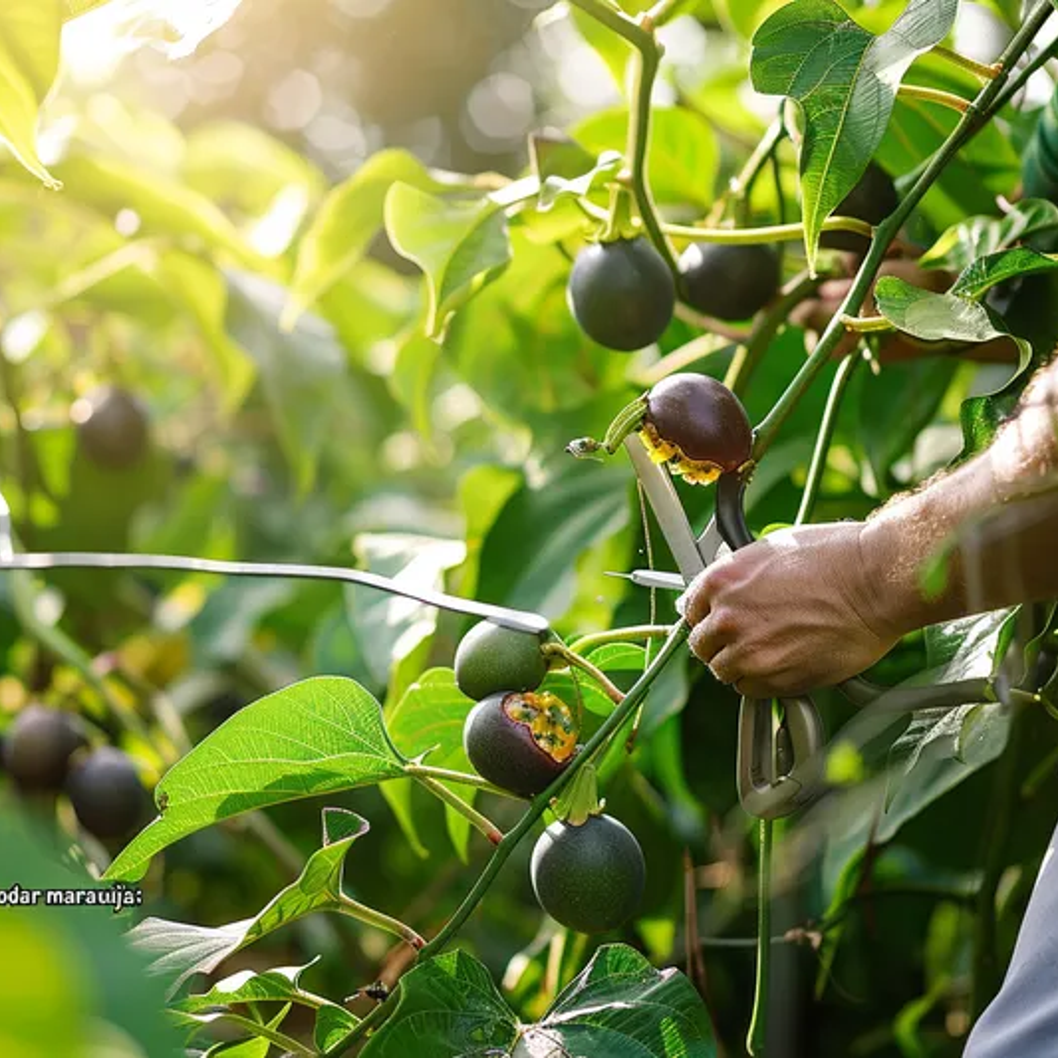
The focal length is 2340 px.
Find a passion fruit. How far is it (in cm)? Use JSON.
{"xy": [521, 739], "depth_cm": 118.7}
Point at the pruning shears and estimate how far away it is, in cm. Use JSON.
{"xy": [759, 727], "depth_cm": 117.9}
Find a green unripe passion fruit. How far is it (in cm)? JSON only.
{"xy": [588, 874], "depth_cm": 119.2}
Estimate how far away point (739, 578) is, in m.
1.112
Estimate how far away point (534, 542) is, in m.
1.649
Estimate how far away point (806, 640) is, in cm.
109.8
